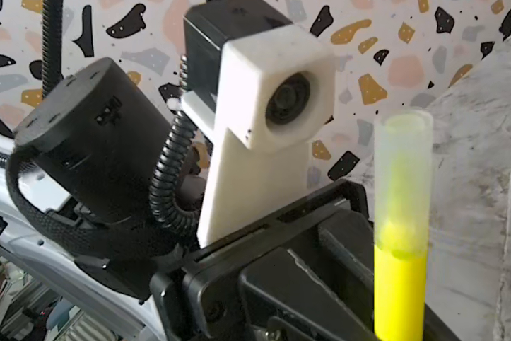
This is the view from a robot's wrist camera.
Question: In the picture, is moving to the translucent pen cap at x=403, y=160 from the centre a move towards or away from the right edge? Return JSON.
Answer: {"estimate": "towards"}

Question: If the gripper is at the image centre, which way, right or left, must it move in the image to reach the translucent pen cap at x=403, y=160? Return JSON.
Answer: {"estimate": "right"}

